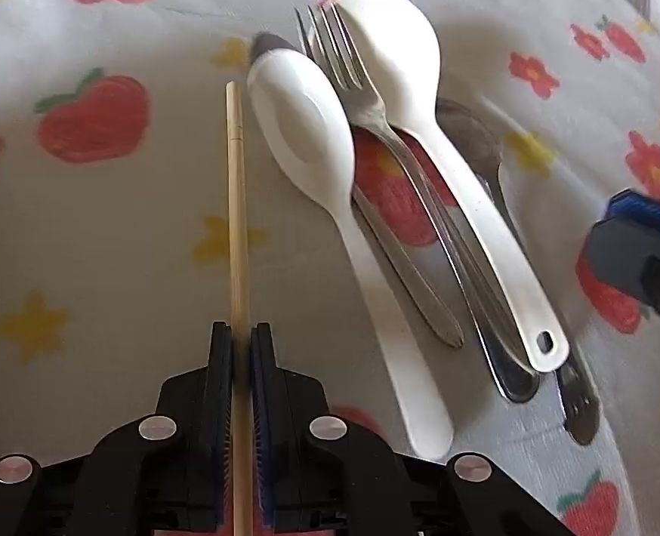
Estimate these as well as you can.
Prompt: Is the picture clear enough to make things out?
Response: Yes, the light is soft and a little dim, but the main objects are easy to make out.

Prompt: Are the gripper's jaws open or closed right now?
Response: The black jaws are closed around a thin wooden stick.

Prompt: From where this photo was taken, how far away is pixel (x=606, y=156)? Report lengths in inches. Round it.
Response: approximately 9 inches

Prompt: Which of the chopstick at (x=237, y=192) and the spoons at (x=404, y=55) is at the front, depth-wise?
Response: the chopstick

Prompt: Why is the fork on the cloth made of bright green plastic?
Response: The fork isn't green plastic; it's silver-coloured and looks like metal.

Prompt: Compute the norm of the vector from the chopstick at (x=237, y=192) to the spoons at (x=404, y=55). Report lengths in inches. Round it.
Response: approximately 4 inches

